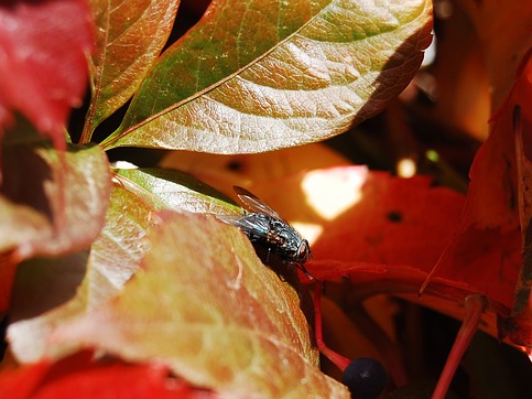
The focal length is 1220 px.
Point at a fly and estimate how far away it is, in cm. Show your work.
Pixel: (269, 229)
Opposite edges: (234, 190), (307, 260)
Size in pixels = √((307 − 234)² + (260 − 190)²) = 101 px
Actual size ≈ 1.2 cm
Depth = focal length × actual size / size in pixels = 1220 × 1.2 / 101 = 14.5 cm
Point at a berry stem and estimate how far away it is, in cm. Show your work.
Pixel: (319, 334)
Opposite edges: (316, 284), (342, 370)
Size in pixels = √((342 − 316)² + (370 − 284)²) = 90 px
Actual size ≈ 1.0 cm
Depth = focal length × actual size / size in pixels = 1220 × 1.0 / 90 = 13.6 cm
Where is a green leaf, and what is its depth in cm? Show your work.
Pixel: (216, 322)
Opposite edges: (132, 278), (348, 395)
Size in pixels = √((348 − 132)² + (395 − 278)²) = 246 px
Actual size ≈ 2.3 cm
Depth = focal length × actual size / size in pixels = 1220 × 2.3 / 246 = 11.4 cm
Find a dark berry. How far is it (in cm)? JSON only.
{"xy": [365, 378], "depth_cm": 13.8}
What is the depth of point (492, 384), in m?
0.160
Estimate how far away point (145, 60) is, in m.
0.137
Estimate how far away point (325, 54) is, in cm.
14.1
